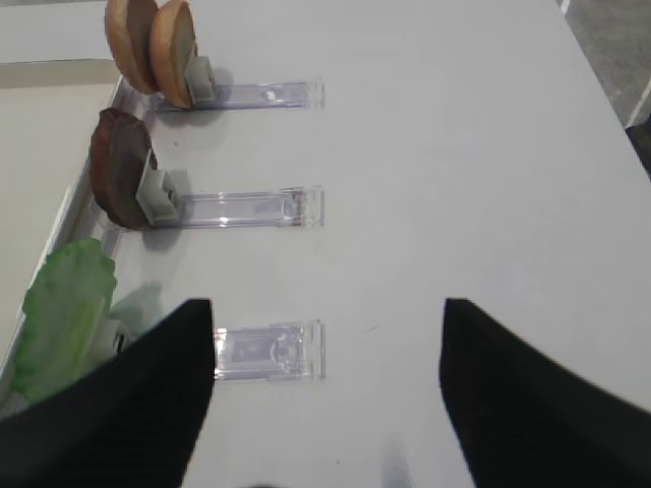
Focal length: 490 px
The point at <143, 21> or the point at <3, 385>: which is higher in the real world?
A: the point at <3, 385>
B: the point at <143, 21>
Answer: B
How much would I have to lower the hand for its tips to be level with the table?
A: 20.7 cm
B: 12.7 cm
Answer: A
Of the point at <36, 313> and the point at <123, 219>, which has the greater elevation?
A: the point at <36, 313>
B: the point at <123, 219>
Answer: A
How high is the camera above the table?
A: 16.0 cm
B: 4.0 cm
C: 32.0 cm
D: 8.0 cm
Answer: C
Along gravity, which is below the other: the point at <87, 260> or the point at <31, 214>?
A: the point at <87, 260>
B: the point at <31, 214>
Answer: B
